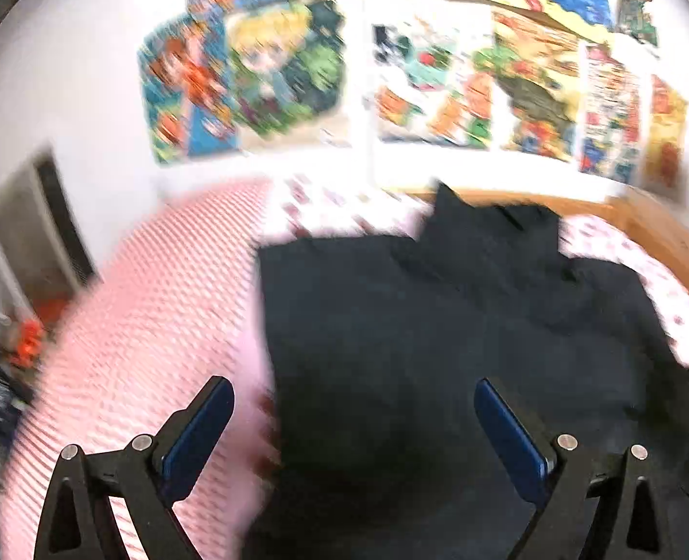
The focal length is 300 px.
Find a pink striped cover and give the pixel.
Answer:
(140, 321)

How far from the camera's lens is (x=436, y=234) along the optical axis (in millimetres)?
302

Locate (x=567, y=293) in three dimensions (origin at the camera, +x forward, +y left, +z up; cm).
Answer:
(28.1, -26.2, -1.2)

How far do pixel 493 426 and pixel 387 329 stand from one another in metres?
0.121

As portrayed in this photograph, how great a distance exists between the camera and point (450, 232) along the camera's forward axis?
30.4 centimetres

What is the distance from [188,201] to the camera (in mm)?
305

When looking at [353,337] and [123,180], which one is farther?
[123,180]

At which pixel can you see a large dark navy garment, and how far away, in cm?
(456, 345), 19.8 cm

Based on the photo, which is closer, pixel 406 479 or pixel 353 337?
pixel 406 479

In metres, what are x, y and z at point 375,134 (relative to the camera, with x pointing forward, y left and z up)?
(0.584, -0.063, 0.313)

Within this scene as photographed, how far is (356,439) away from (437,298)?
0.129 m

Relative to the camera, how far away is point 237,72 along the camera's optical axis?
50.3 centimetres

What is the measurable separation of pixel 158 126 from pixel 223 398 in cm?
75.5

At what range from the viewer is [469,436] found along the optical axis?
0.153 m

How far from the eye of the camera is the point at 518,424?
2.88 inches

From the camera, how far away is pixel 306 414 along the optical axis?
168mm

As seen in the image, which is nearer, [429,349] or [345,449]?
[345,449]

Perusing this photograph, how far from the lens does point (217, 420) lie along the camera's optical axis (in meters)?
0.095

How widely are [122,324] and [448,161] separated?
0.658m
